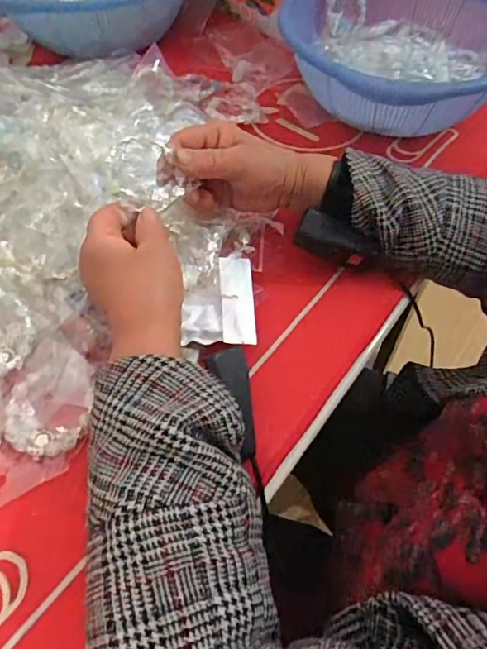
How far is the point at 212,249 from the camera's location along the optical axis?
1.311 feet

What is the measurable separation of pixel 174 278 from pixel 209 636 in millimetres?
200

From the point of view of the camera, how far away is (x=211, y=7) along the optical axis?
2.073ft

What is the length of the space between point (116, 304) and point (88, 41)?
40.0cm

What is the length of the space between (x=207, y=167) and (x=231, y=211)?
0.227ft

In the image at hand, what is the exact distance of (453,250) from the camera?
0.384 m

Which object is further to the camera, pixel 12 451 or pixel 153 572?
pixel 12 451

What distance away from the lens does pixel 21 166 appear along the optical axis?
408 mm

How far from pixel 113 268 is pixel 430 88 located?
314 millimetres

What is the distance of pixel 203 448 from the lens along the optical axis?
27.3 cm

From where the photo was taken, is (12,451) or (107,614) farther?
(12,451)

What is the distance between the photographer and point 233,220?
429mm

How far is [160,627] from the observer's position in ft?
0.789

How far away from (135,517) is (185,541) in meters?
0.028

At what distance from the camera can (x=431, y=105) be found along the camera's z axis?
1.376 feet

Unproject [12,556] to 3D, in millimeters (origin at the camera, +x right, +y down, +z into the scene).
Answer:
(-136, 136, 317)

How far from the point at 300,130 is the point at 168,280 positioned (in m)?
0.293

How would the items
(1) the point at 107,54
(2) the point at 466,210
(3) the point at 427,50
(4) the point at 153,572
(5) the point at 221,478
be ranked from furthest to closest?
(1) the point at 107,54 > (3) the point at 427,50 > (2) the point at 466,210 > (5) the point at 221,478 > (4) the point at 153,572

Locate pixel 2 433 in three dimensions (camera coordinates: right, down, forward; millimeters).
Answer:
(-162, 72, 351)

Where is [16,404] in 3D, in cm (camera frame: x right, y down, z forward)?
(-15.6, 5.4, 35.6)

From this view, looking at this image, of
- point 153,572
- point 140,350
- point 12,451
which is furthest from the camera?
point 12,451

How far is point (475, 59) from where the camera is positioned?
0.511 meters

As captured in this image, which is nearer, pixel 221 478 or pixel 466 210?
pixel 221 478
